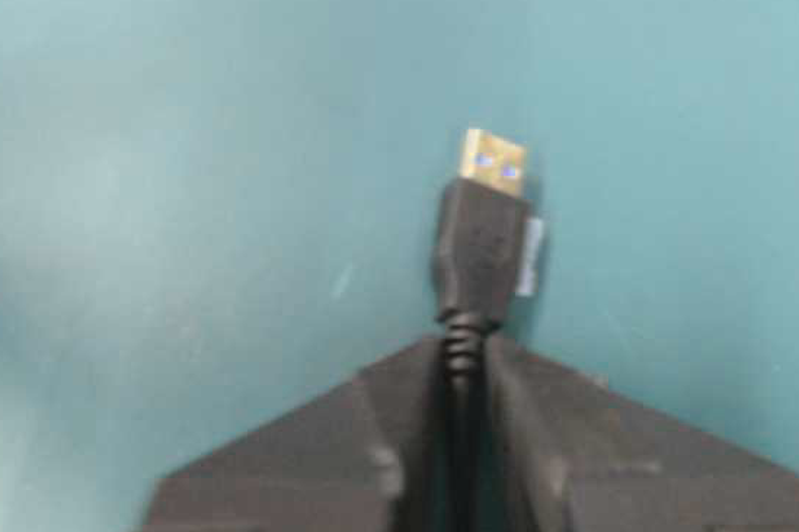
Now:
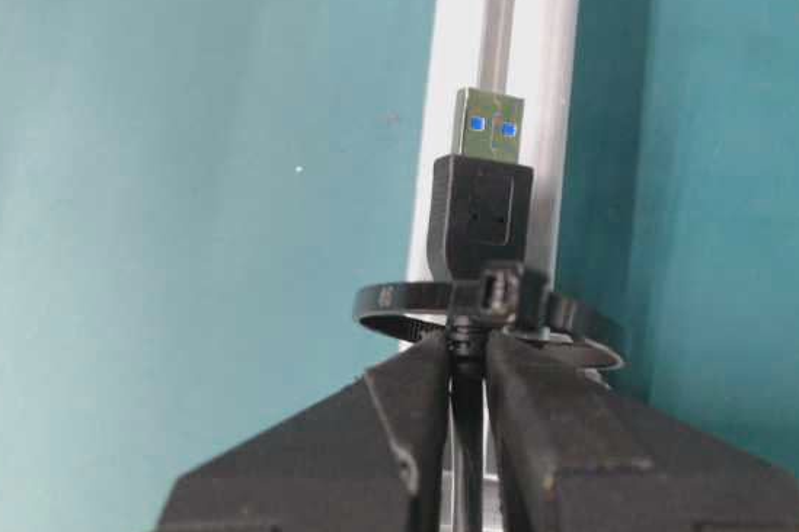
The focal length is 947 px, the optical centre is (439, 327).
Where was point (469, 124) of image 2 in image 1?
moved
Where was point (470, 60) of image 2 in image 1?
out of view
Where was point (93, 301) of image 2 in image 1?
out of view
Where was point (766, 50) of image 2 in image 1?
out of view
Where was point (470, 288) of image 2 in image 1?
moved
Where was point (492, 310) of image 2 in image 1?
moved
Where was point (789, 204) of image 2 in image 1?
out of view
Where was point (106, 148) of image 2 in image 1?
out of view
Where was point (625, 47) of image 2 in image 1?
out of view
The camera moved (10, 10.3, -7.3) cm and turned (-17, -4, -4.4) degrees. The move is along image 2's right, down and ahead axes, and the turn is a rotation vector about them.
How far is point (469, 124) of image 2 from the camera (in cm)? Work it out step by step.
Match in image 1: it moved, so can't triangulate
Depth: about 15.9 cm
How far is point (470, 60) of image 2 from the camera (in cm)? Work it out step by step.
Match in image 1: out of view, so can't triangulate
Depth: about 19.7 cm
